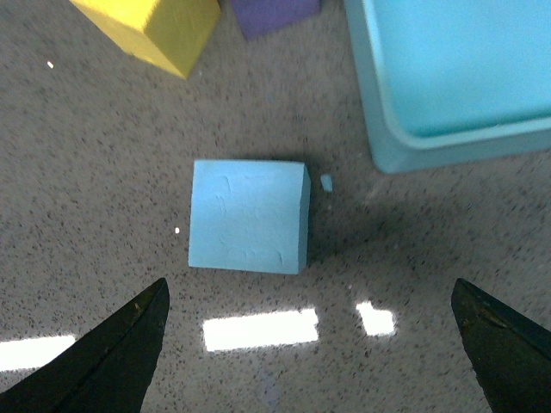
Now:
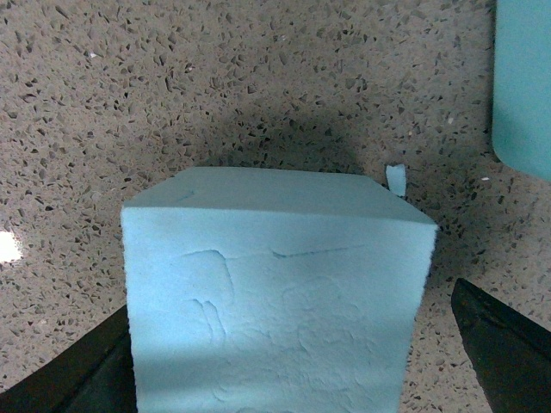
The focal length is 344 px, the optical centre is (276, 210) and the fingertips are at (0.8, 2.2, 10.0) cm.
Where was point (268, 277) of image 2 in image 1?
[243, 186]
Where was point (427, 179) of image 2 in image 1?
[344, 182]
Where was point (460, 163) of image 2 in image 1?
[360, 173]
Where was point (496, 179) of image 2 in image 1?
[380, 180]
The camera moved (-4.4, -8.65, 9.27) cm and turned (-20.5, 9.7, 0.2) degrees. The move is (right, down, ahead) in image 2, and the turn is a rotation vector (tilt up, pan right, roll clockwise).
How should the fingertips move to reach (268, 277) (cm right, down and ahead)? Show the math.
Same point in image 1: (243, 186)
Lens distortion: small
Without the rotation = (243, 186) rotated by (20.5, -9.7, -0.2) degrees = (175, 50)
Disparity in y = 50 - 277 = -227 px
Pixels from centre = 50 - 210 = -160 px
Depth = (focal length * move down - pixels from centre * move ahead) / disparity = (344 * (-8.65) - (-160) * 9.27) / (-227) = (-2975.6 - (-1483.2)) / (-227) = -1492.4 / (-227) = 6.6 cm
Right of the camera = (x - centre x) * depth / focal length = (268 - 276) * 6.6 / 344 = -0.2 cm
Down from the camera = (y - centre y) * depth / focal length = (277 - 210) * 6.6 / 344 = 1.3 cm
From the fingertips = (right, down, depth) - fingertips = (-0.2, 1.3, 6.6) - (0.8, 2.2, 10.0) = (-1.0, -0.9, -3.4) cm
Between the fingers? no
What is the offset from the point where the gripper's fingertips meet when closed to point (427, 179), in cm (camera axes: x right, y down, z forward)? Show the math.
Same point in image 1: (344, 182)
Lens distortion: small
Without the rotation = (344, 182) rotated by (20.5, -9.7, -0.2) degrees = (288, 50)
Disparity in x = 288 - 427 = -139 px
Pixels from centre = 288 - 276 = 12 px
Depth = (focal length * move right - pixels from centre * move ahead) / disparity = (344 * (-4.4) - 12 * 9.27) / (-139) = (-1513.6 - 111.24) / (-139) = -1624.84 / (-139) = 11.7 cm
Right of the camera = (x - centre x) * depth / focal length = (427 - 276) * 11.7 / 344 = 5.1 cm
Down from the camera = (y - centre y) * depth / focal length = (179 - 210) * 11.7 / 344 = -1.1 cm
From the fingertips = (right, down, depth) - fingertips = (5.1, -1.1, 11.7) - (0.8, 2.2, 10.0) = (4.3, -3.3, 1.7) cm
Between the fingers? no
